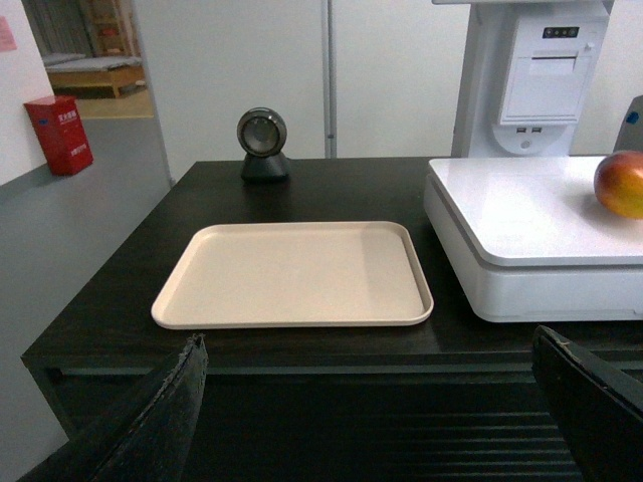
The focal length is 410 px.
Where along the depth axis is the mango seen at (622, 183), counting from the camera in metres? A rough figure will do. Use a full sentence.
The camera is separated from the mango seen at (622, 183) by 0.39m.
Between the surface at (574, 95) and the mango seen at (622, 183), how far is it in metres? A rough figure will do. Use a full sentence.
Taking depth into account, the mango seen at (622, 183) and the surface at (574, 95) are 0.26m apart.
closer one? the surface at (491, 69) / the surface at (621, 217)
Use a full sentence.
Between the surface at (491, 69) and the surface at (621, 217), the one closer to the camera is the surface at (621, 217).
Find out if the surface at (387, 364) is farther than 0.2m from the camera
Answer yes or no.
yes
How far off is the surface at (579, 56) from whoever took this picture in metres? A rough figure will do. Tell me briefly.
The scene depth at the surface at (579, 56) is 0.56m.
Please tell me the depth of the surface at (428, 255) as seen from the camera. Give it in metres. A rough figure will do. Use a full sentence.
In camera coordinates, the surface at (428, 255) has a depth of 0.52m.
